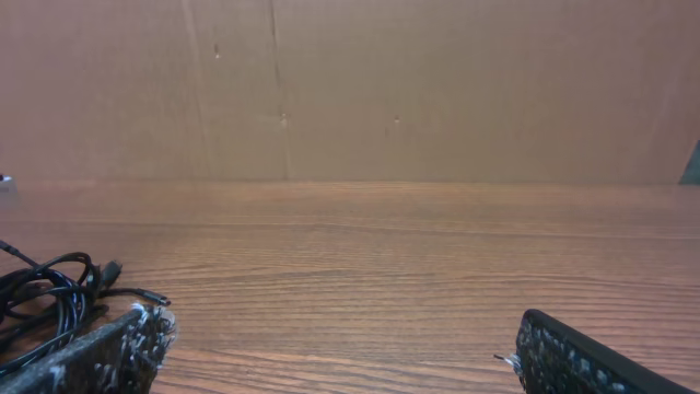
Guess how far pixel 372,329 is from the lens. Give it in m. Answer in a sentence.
Seen from the camera, pixel 372,329 lies at a depth of 0.328 m.
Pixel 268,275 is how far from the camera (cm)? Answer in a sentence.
From the viewpoint of this photo, pixel 268,275 is 40.6 cm away.
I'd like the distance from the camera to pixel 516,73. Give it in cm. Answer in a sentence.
The estimated depth of pixel 516,73 from the camera is 54.1 cm.
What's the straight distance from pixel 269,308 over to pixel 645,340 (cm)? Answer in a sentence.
In the real scene, pixel 269,308 and pixel 645,340 are separated by 34.2 cm, point to point.
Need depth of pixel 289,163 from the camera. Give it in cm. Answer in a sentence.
Along the camera's viewing axis, pixel 289,163 is 64.1 cm out.
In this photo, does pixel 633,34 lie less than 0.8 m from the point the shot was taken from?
yes
